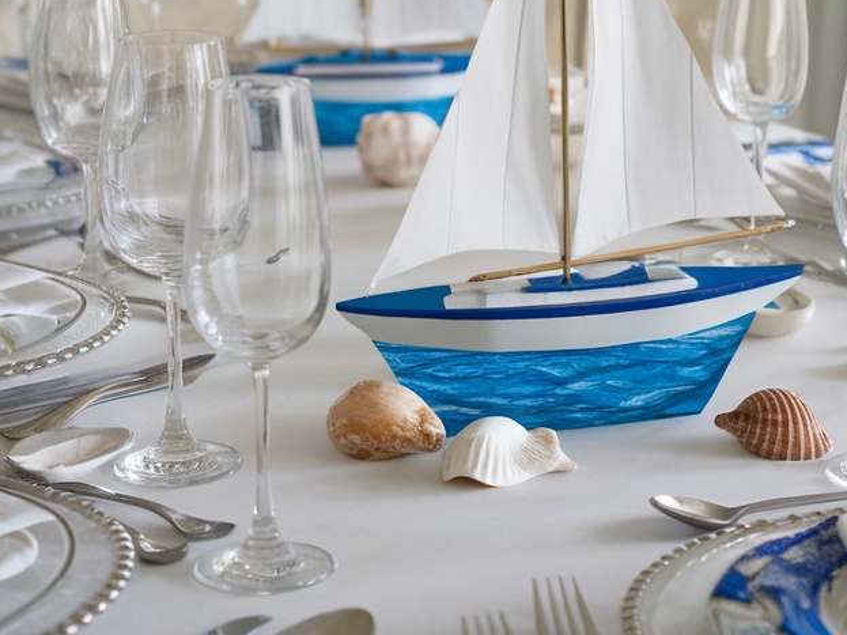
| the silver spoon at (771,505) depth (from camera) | 1104 mm |
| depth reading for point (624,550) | 1082 mm |
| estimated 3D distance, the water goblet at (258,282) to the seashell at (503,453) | 190 mm |
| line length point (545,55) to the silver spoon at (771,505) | 254 mm |
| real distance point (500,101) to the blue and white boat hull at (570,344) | 122 mm |
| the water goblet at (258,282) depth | 1016 mm |
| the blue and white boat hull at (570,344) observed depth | 1190 mm |
